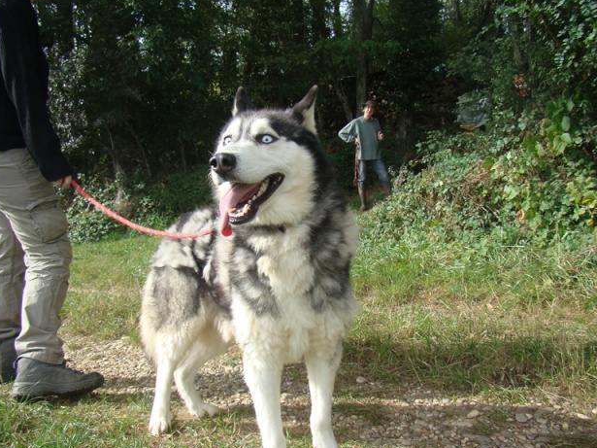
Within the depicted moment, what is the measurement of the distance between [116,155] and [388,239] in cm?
836

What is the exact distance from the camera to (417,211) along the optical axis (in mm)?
5943

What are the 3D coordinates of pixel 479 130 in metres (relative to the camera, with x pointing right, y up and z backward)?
(2.79, 1.44, -7.11)

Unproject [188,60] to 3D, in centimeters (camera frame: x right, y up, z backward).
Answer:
(-272, 404, -1147)

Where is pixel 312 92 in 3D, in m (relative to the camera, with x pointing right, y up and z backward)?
(0.08, 0.75, -2.64)

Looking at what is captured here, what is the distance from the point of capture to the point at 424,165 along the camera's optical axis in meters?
10.5

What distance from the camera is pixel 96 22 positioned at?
1023cm

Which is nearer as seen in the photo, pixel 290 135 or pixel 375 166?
pixel 290 135

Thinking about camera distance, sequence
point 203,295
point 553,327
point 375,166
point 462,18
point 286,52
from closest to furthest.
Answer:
1. point 203,295
2. point 553,327
3. point 375,166
4. point 286,52
5. point 462,18

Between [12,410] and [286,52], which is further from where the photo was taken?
[286,52]

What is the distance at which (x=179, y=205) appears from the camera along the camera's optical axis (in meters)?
11.0

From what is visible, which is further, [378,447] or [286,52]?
[286,52]

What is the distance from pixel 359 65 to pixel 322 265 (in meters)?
12.1

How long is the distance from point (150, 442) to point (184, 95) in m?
10.5

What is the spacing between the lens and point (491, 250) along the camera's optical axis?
4729mm

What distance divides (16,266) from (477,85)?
1222 centimetres

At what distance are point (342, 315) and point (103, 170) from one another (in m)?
10.9

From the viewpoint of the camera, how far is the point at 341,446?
2.49 metres

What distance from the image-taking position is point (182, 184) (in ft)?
37.0

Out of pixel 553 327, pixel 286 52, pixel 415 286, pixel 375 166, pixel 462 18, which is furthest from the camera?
pixel 462 18

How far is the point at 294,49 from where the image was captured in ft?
42.7

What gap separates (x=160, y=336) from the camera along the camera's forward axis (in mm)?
2753

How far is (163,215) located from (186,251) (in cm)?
842
